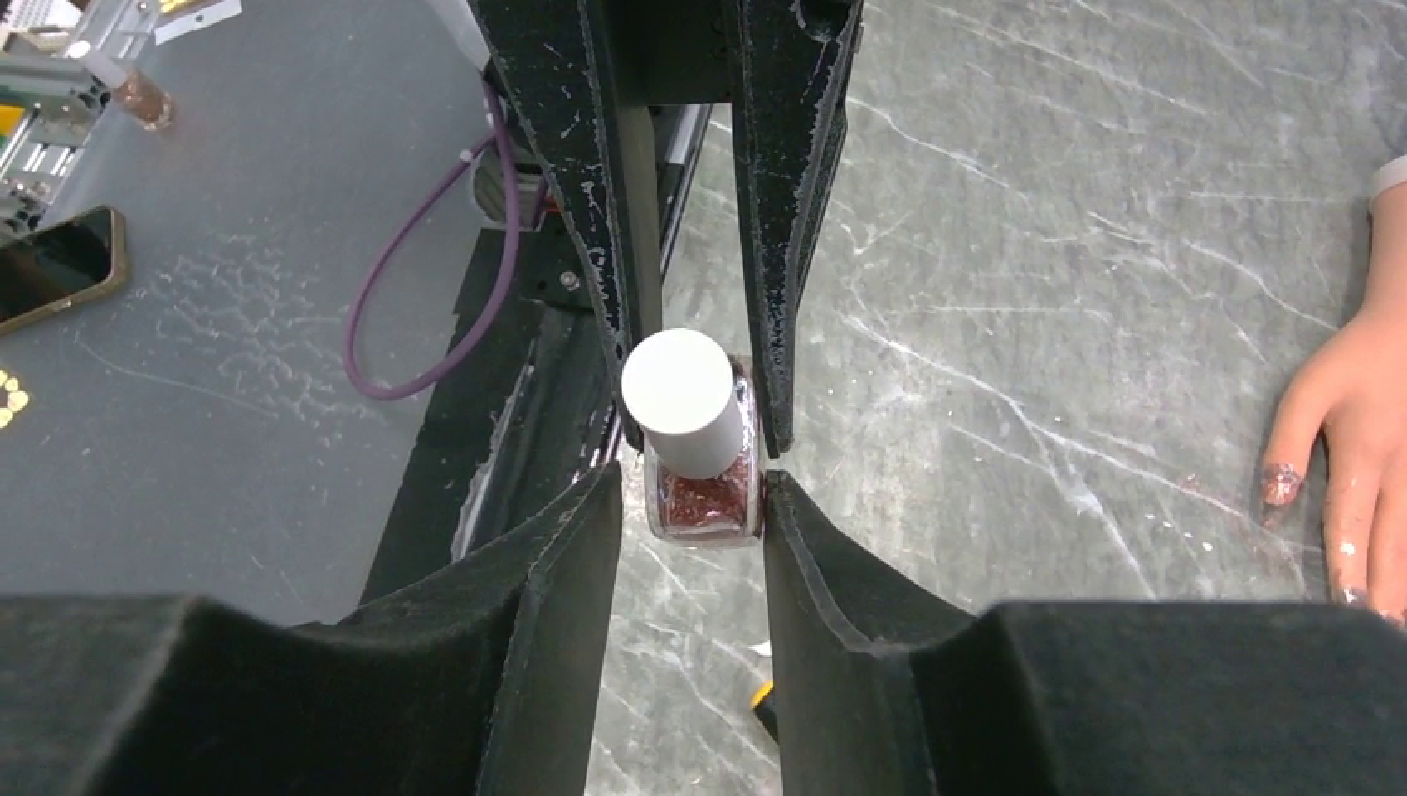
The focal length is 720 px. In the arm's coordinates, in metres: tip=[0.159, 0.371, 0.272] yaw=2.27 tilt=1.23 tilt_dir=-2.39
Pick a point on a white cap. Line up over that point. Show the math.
White cap: pixel (676, 377)
Going straight down, the gripper lands at: (688, 485)
Gap right in the image ~ 0.008 m
Gap up in the image ~ 0.003 m
Image right, in the arm's axes = (cos(yaw), sin(yaw)) = (cos(2.27), sin(2.27)) = (-0.644, 0.765)
Image up, in the arm's axes = (-sin(yaw), cos(yaw)) = (-0.765, -0.644)
Move = gap right * image right + gap up * image up = 0.008 * (-0.644, 0.765) + 0.003 * (-0.765, -0.644) = (-0.007, 0.004) m
Target = tip + move = (0.159, 0.371) + (-0.007, 0.004) = (0.152, 0.375) m
Length of the move = sqrt((-0.007)**2 + 0.004**2) = 0.008 m
Lined up already (within 0.02 m)? 0.008 < 0.02, so yes
